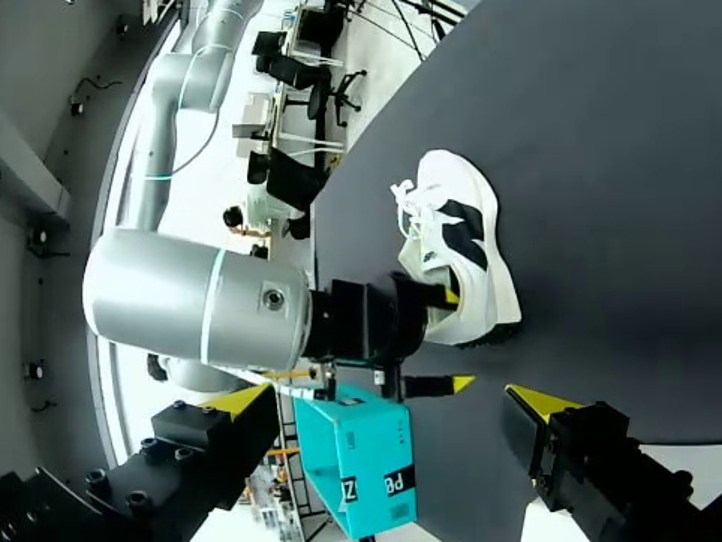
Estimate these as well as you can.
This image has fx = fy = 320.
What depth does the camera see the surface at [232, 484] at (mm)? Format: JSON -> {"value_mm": 68}
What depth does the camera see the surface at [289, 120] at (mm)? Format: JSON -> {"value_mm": 3784}
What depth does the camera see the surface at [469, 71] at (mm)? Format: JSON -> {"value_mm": 424}
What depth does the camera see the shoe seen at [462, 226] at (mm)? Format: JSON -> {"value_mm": 374}
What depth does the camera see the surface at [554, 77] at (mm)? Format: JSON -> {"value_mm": 282}
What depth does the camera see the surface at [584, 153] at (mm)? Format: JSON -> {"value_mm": 261}
